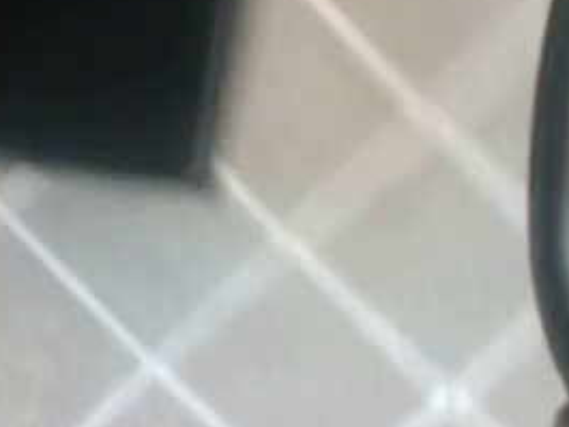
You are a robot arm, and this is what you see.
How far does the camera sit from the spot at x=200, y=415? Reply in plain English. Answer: About 26.6 centimeters.
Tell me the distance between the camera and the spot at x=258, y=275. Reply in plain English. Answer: That's 26.5 centimeters.
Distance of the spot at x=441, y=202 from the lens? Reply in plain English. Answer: Looks like 26.5 centimeters.
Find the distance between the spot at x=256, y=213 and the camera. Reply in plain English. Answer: The depth is 26.5 centimeters.
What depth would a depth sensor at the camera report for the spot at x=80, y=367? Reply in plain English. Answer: 26.5 centimeters, roughly.
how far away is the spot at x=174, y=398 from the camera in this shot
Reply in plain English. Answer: That's 26.6 centimeters.
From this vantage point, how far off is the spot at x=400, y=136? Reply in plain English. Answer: Roughly 26.5 centimeters.
